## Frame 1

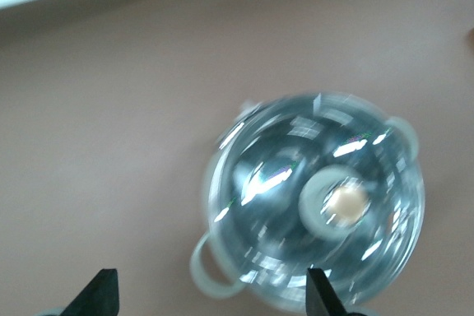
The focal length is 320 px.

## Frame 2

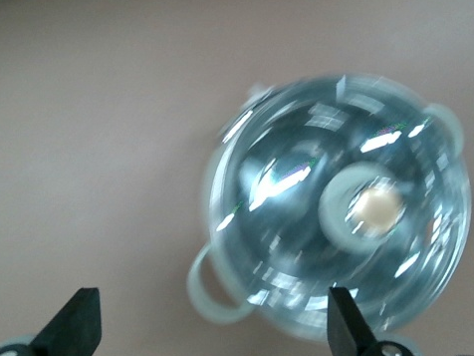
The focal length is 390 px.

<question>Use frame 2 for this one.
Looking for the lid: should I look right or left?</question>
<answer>right</answer>
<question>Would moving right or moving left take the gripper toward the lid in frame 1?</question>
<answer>right</answer>
